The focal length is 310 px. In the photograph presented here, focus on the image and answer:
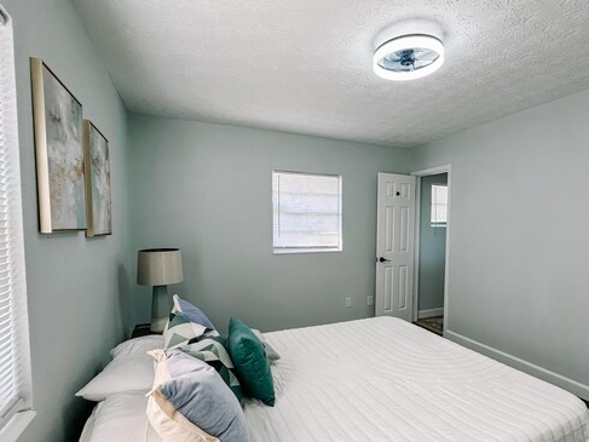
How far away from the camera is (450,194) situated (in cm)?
359

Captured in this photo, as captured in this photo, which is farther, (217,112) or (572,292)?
(217,112)

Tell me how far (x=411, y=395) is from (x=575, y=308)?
195cm

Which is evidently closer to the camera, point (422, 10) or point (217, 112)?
point (422, 10)

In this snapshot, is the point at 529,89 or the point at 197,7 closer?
the point at 197,7

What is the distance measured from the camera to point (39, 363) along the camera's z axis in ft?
3.69

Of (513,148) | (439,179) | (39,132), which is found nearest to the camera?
(39,132)

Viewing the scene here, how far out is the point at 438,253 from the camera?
4.74 metres

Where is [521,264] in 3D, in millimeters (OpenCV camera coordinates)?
(2212, 425, 2745)

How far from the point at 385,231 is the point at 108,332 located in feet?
10.5

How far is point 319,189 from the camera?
12.9ft

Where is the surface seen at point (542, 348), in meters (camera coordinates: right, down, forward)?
(2.26, 1.15, 2.50)

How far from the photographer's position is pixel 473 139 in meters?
3.33

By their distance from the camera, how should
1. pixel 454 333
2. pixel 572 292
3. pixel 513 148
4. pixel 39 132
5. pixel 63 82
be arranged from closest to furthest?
pixel 39 132
pixel 63 82
pixel 572 292
pixel 513 148
pixel 454 333

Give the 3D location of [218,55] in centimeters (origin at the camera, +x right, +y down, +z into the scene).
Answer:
(-46, -103, 210)

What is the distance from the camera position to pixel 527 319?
2.64 metres

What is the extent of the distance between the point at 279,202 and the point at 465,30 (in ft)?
8.12

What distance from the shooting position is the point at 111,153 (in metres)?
2.50

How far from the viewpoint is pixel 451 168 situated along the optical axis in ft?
11.9

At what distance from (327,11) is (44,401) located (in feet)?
6.72

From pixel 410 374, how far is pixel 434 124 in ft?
8.68

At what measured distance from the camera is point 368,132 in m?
3.62

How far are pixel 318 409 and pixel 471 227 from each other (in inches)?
112
